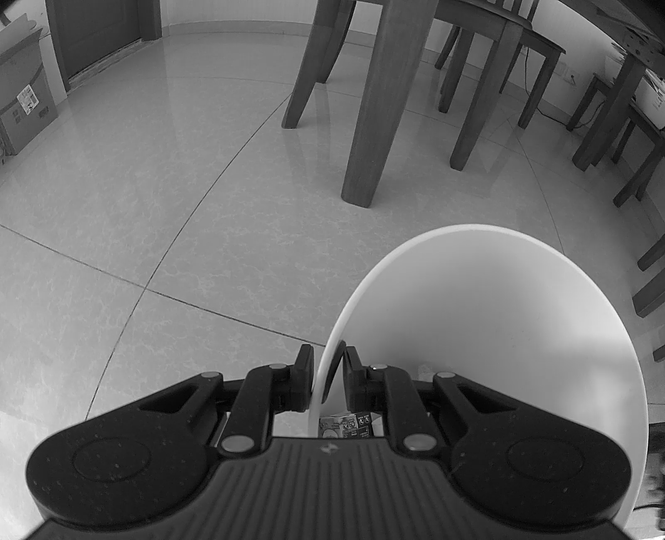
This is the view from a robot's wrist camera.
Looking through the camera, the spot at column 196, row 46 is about 103.2 centimetres away.
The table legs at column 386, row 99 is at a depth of 37.8 centimetres.
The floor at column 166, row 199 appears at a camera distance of 50.1 centimetres.
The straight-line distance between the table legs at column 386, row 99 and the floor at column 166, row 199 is 41.4 centimetres.
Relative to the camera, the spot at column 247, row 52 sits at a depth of 96.9 centimetres.
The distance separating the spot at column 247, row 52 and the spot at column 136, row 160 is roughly 78.8 centimetres.
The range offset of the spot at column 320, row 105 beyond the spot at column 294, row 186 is 19.1 centimetres.
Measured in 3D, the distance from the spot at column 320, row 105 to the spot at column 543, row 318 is 76.8 centimetres.
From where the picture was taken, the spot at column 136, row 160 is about 55.4 centimetres away.
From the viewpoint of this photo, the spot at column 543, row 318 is 19.6 centimetres away.
